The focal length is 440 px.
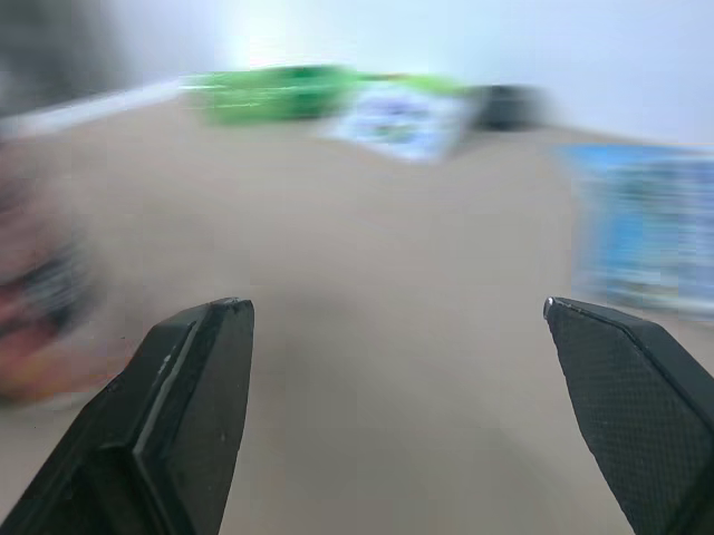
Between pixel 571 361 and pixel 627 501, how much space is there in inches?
1.08

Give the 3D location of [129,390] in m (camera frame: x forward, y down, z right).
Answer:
(0.060, 0.017, -0.031)

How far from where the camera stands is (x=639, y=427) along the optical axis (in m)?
0.068

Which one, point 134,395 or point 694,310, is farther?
point 694,310

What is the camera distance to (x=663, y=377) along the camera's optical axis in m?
0.064

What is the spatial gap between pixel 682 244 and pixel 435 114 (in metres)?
0.290

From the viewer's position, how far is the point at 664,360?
0.217 feet

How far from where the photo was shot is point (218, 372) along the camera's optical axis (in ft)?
0.238

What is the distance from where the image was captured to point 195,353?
2.64 inches

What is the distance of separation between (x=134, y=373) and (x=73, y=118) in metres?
0.892

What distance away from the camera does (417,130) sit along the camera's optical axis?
1.598 ft

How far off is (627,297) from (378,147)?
1.004ft

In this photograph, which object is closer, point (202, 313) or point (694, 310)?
point (202, 313)

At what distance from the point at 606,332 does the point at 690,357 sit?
0.013 metres

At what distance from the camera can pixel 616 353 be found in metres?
0.075

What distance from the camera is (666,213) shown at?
32.9cm

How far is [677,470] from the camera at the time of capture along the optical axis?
0.198ft

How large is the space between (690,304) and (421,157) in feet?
0.947

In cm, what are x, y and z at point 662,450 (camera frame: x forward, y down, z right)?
(6.3, 2.7, 4.4)

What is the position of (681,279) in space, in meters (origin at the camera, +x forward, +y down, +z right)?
(0.267, 0.007, 0.199)

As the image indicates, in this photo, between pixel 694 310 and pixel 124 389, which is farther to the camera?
pixel 694 310
